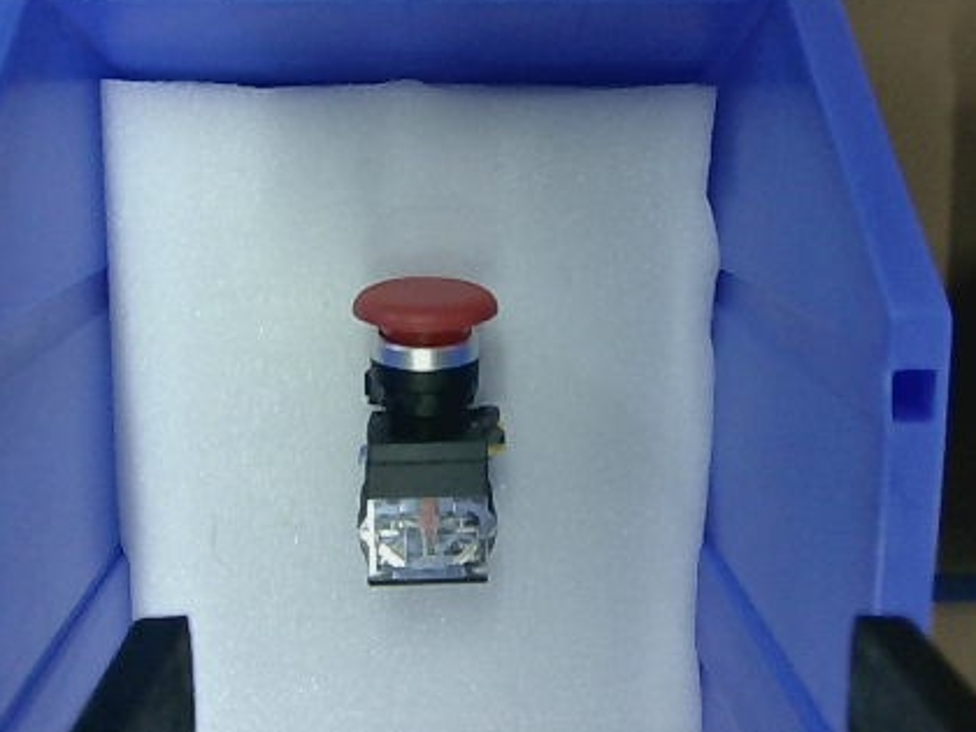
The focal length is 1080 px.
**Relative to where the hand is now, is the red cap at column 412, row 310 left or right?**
Left, no doubt.

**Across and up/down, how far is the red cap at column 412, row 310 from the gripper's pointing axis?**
Go 2.2 cm to the left and 3.0 cm up.

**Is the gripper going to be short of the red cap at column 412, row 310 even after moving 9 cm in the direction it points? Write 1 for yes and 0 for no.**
1

